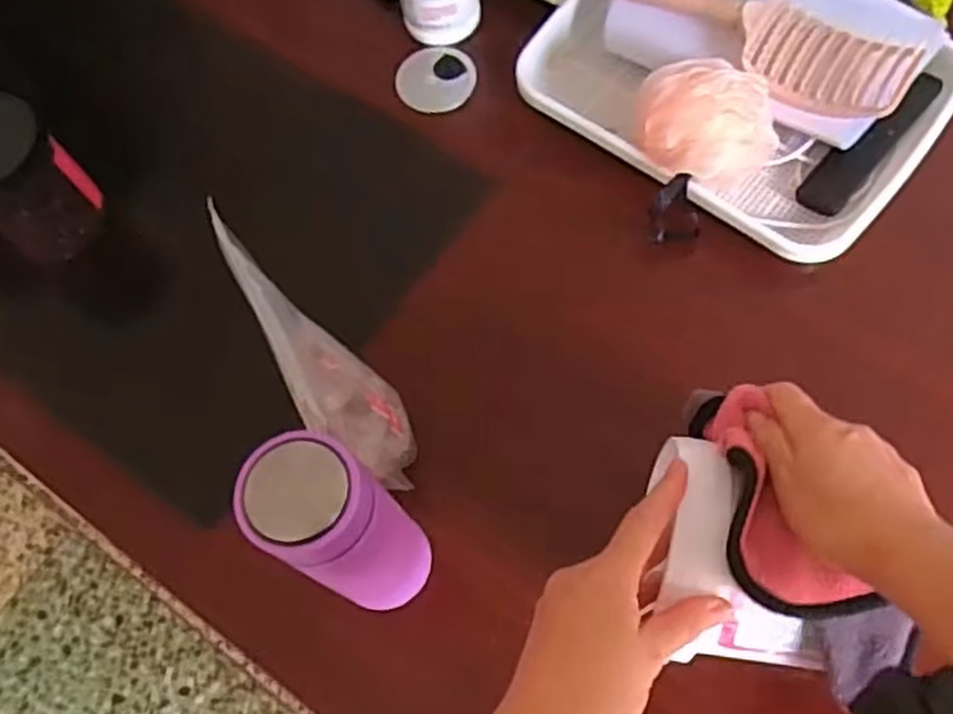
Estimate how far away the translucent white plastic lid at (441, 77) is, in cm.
71.0
